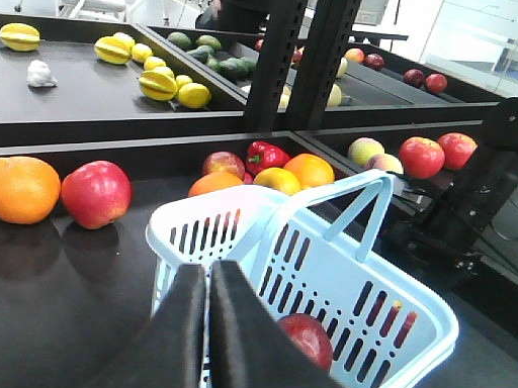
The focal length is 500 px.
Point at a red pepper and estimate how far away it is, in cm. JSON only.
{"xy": [264, 156], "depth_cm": 94.0}
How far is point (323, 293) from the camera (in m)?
0.557
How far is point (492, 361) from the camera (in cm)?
64.3
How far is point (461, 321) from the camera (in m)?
0.704
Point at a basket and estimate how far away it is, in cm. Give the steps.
Position in the image: (393, 330)
Edges: (179, 200), (457, 326)
Span in pixels = √((457 − 179)² + (326 − 200)²) = 305 px
Real span ≈ 28.6 cm
Distance from the camera = focal length × real span ÷ span in pixels = 500 × 28.6 ÷ 305 = 46.9 cm
